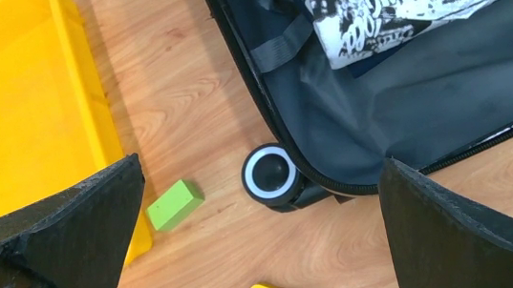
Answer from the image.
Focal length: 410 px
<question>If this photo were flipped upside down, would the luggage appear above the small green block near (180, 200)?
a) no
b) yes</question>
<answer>a) no</answer>
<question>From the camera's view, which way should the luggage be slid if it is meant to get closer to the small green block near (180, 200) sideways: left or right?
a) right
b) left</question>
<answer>b) left</answer>
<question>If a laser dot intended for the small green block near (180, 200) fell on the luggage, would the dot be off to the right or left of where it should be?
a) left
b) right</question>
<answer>b) right</answer>
